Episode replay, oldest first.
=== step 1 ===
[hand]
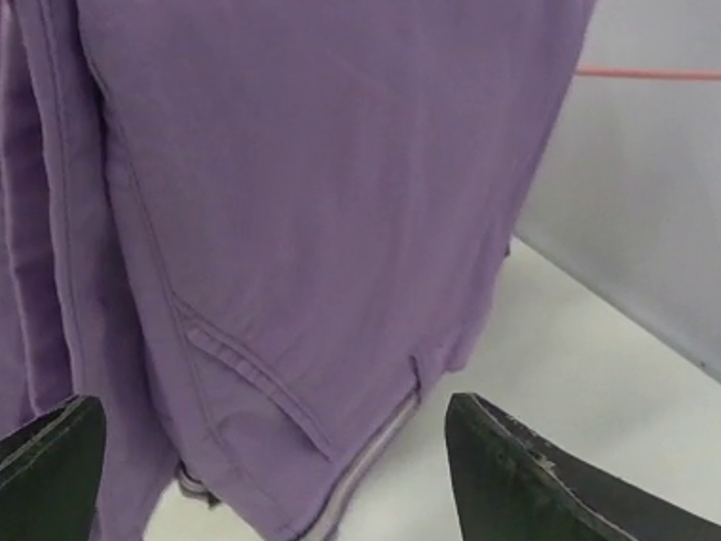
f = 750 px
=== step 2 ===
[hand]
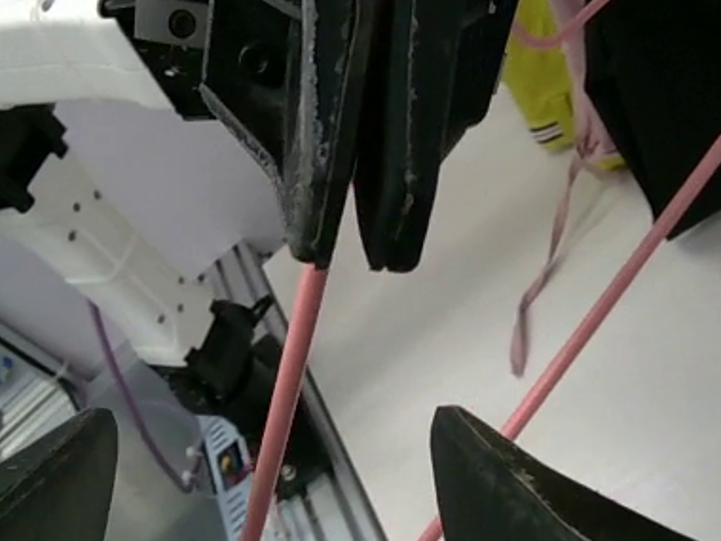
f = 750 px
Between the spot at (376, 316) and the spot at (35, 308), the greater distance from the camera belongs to the spot at (35, 308).
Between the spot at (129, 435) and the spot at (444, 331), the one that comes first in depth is the spot at (444, 331).
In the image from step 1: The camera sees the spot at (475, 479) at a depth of five inches.
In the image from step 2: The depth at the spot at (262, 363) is twenty-six inches.
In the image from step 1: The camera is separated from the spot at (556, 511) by four inches.
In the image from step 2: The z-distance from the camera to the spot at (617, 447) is nineteen inches.
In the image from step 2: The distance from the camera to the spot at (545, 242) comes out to twenty-five inches.
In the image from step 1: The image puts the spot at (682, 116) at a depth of twenty-six inches.
